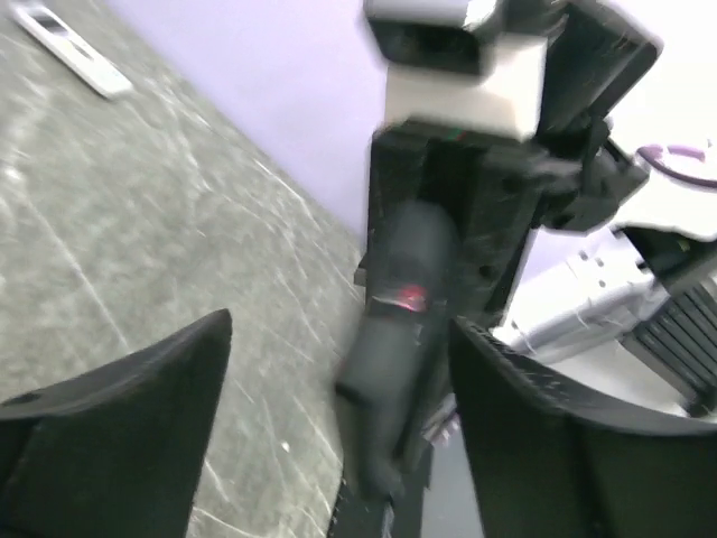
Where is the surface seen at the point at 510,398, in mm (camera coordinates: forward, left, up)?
(90, -31, -26)

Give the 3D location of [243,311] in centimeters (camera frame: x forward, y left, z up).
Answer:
(50.1, 13.0, -4.5)

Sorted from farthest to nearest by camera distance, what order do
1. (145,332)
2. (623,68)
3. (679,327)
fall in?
(679,327)
(145,332)
(623,68)

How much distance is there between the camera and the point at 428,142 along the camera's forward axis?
0.156 metres

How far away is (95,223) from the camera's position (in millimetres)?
433

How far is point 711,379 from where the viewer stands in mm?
747

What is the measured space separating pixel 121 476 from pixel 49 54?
0.625 metres

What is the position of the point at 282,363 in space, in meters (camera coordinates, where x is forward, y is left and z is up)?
(0.497, 0.084, -0.104)

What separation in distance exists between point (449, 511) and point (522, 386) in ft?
1.779

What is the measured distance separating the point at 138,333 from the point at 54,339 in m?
0.067

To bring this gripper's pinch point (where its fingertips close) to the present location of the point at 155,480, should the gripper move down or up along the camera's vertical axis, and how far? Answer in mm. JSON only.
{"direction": "down", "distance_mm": 28}

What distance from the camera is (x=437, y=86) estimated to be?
0.163m

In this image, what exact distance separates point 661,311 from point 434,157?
0.703m

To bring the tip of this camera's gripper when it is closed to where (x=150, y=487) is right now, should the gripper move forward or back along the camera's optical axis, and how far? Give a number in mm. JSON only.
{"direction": "back", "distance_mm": 57}

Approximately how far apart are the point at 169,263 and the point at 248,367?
13.9cm

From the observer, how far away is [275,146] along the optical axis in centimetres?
76.0

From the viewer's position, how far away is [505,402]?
9.3cm

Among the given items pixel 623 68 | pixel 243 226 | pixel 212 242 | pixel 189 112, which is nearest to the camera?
pixel 623 68

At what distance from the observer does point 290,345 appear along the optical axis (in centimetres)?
52.3

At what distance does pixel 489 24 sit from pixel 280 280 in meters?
0.477

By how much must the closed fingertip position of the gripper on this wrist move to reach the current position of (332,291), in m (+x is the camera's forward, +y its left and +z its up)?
(0.492, 0.030, -0.012)

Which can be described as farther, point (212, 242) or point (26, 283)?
point (212, 242)

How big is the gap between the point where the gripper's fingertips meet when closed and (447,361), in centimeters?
4.7

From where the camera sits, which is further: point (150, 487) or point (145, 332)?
point (145, 332)

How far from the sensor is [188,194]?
1.808ft

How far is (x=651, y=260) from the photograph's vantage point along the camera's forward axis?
1.447 ft

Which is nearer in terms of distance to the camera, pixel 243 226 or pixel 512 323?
pixel 512 323
